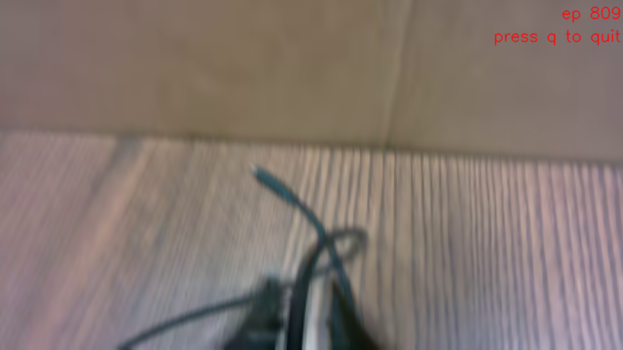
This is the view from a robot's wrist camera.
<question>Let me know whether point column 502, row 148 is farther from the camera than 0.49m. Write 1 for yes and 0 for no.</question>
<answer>0</answer>
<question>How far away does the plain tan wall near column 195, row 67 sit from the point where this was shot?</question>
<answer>approximately 0.172m</answer>
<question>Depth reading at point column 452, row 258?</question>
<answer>approximately 0.193m</answer>
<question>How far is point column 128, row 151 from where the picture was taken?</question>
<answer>approximately 0.261m</answer>
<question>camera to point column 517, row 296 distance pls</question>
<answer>approximately 0.180m</answer>
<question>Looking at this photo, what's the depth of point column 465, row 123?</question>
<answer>approximately 0.188m</answer>
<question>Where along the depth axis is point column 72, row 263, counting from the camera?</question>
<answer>approximately 0.226m</answer>
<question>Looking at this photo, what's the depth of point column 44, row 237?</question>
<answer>approximately 0.238m</answer>
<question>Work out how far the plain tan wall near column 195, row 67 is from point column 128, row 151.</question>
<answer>approximately 0.131m</answer>
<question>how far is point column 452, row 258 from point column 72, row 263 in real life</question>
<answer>approximately 0.261m</answer>
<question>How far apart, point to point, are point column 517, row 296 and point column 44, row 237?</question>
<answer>approximately 0.328m</answer>
